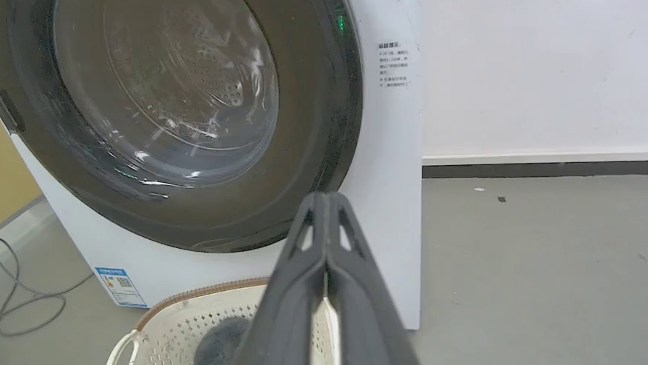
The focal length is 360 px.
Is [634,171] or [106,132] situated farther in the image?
[634,171]

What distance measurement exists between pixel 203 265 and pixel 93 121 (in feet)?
0.920

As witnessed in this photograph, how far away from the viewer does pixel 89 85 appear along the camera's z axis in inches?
19.45

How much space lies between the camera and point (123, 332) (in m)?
0.725

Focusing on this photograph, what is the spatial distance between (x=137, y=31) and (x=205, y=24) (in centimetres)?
10.0

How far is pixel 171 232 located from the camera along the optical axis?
536mm

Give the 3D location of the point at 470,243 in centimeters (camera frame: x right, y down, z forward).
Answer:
(32.6, 13.5, 80.9)

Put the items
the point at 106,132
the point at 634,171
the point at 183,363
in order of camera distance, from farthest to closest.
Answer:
1. the point at 634,171
2. the point at 183,363
3. the point at 106,132

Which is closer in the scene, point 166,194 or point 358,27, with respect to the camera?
point 358,27

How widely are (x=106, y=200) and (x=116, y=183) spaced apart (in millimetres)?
33

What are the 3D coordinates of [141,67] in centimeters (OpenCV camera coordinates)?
(-25.1, -15.8, 49.0)

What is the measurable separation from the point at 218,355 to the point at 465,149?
764 millimetres

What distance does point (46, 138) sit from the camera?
489 mm

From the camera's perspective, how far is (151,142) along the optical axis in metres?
0.545

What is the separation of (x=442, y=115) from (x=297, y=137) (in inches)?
24.15

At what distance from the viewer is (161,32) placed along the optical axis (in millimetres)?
457

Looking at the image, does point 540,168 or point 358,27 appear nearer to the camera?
point 358,27

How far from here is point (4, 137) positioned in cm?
101.0

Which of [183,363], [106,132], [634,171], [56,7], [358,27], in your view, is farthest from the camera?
[634,171]

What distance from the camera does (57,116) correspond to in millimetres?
485

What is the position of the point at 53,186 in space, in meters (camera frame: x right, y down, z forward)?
(-0.443, 0.006, 0.576)

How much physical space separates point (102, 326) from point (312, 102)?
0.697 m

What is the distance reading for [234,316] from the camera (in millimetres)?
601
